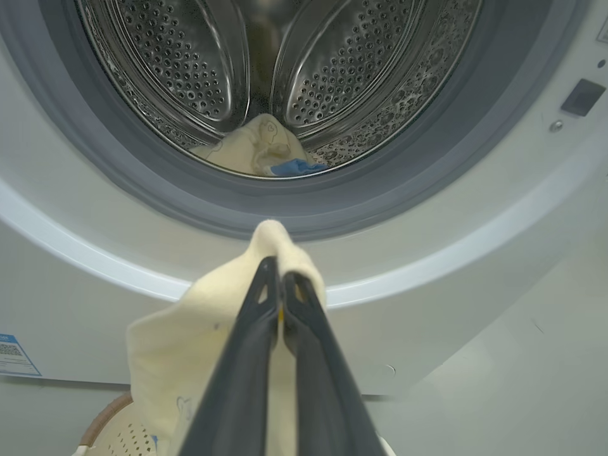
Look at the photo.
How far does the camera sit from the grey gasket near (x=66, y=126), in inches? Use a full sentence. From the lens, the grey gasket near (x=66, y=126) is about 7.3in away.
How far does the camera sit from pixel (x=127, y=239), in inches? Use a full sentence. From the lens, pixel (x=127, y=239) is about 9.1in away.
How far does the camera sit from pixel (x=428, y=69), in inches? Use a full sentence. From the lens, pixel (x=428, y=69) is about 18.0in away.
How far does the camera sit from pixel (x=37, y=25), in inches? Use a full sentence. From the lens, pixel (x=37, y=25) is about 5.9in away.
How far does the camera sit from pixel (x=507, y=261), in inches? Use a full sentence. From the lens, pixel (x=507, y=261) is about 11.6in away.
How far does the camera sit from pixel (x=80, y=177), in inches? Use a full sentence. From the lens, pixel (x=80, y=177) is about 8.1in away.
